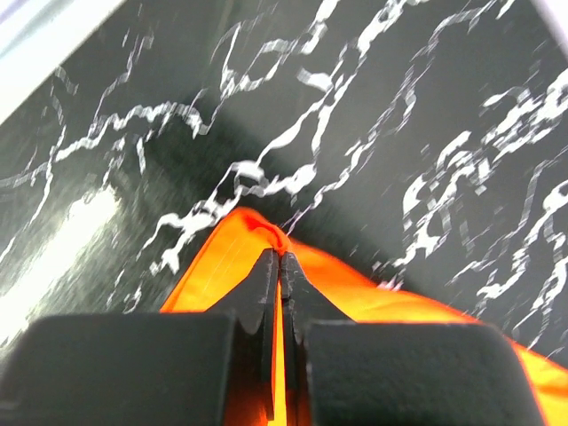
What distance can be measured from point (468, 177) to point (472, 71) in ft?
0.267

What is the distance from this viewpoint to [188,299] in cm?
20.5

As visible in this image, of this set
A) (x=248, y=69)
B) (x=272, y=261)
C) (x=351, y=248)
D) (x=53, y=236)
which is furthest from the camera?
(x=351, y=248)

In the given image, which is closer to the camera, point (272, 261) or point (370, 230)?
point (272, 261)

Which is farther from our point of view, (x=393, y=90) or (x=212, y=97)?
(x=393, y=90)

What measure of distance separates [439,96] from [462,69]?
0.030m

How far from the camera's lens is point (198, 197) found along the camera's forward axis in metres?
0.207

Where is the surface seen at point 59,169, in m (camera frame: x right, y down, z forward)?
(-0.121, -0.025, 0.183)

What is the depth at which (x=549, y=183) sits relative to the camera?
11.73 inches

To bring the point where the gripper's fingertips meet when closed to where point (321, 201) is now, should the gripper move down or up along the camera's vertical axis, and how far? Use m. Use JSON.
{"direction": "up", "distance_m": 0.030}

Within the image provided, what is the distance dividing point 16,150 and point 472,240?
0.310 meters

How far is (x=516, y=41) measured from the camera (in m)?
0.274

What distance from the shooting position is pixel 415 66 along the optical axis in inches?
9.71

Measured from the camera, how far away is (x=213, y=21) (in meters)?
0.202

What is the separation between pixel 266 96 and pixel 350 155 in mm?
68

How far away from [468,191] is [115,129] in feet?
0.828

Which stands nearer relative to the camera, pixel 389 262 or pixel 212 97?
pixel 212 97

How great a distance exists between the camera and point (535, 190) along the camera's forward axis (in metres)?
0.293

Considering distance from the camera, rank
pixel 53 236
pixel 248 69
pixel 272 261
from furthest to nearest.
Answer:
pixel 248 69
pixel 53 236
pixel 272 261

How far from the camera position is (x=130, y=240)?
0.197 m

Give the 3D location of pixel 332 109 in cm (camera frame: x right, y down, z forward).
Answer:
(3.1, -7.1, 22.9)

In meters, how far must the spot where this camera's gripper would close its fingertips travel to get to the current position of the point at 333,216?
0.095

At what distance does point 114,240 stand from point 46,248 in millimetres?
33

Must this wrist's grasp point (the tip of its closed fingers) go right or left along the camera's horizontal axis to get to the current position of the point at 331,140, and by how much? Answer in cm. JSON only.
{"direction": "right", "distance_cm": 3.3}

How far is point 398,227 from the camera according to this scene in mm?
253

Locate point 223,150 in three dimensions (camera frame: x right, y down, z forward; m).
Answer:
(-0.037, -0.040, 0.209)

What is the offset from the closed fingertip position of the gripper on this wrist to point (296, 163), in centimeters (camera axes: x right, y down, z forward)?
(0.9, -5.3, 7.5)
